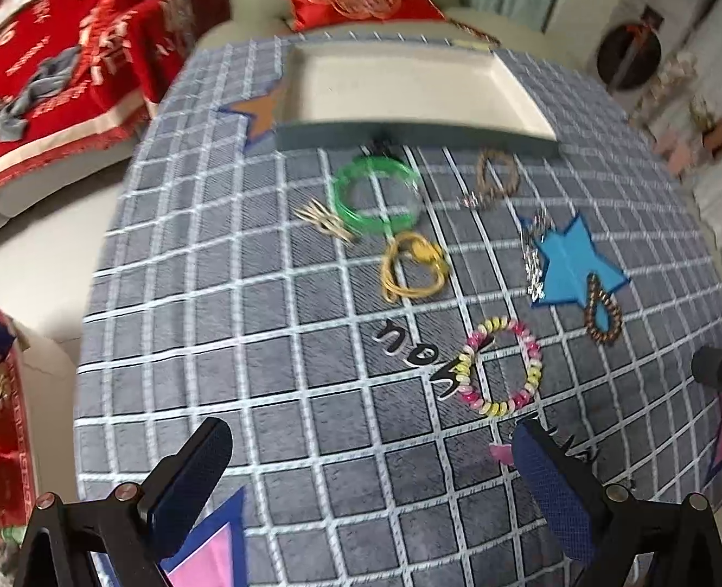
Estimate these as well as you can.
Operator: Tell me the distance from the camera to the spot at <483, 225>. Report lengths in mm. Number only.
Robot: 265
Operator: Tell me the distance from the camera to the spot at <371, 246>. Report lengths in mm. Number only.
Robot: 250
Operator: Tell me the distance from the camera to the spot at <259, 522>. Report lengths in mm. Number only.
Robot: 166
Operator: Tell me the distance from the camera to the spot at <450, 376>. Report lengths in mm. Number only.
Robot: 210
